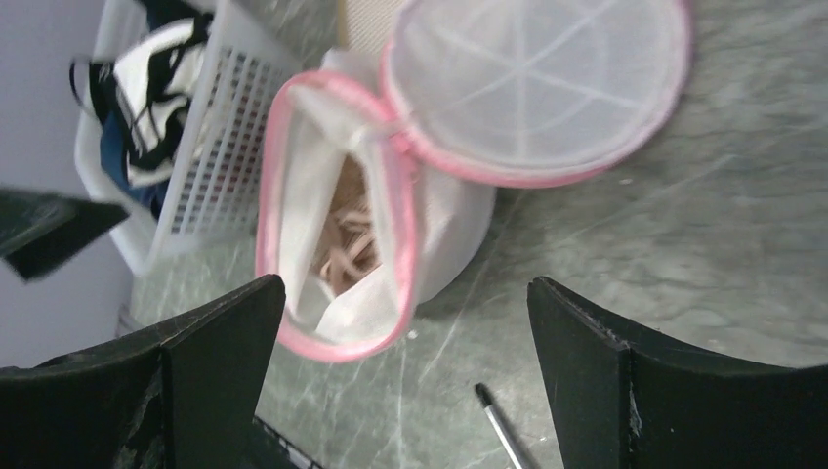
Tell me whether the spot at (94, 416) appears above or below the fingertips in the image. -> Below
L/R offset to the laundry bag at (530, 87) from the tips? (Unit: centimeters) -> Right by 6.7 cm
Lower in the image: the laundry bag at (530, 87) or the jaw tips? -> The jaw tips
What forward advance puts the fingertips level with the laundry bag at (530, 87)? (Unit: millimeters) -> Approx. 137 mm
